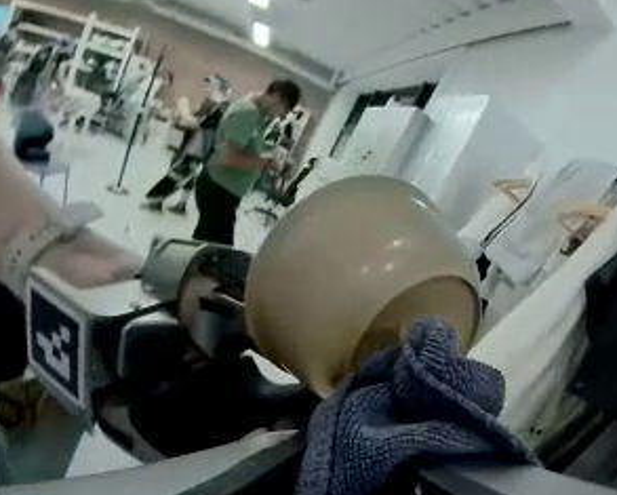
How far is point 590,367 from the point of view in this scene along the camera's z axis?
400 millimetres

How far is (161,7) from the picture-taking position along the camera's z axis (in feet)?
12.85

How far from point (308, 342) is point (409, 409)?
46 mm

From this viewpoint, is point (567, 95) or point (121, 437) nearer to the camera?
point (121, 437)

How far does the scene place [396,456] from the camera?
7.1 cm

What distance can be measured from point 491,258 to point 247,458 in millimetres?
965

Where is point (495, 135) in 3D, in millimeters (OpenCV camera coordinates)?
(754, -473, 1153)

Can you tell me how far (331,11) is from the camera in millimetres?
3087

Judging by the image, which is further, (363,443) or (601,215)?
(601,215)

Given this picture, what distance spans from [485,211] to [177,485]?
1.14m

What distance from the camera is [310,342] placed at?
11.7cm

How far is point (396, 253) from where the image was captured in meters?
0.11

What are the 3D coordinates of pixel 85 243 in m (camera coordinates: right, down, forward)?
(-0.136, -0.005, 0.177)

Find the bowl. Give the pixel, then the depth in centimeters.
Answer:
(346, 276), 11.4 centimeters

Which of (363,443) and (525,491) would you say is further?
(363,443)

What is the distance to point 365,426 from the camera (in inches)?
3.16

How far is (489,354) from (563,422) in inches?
13.70

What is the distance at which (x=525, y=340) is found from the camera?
1.887ft

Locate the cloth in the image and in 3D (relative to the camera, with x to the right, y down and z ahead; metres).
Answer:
(359,466), at (0.013, 0.058, 0.072)
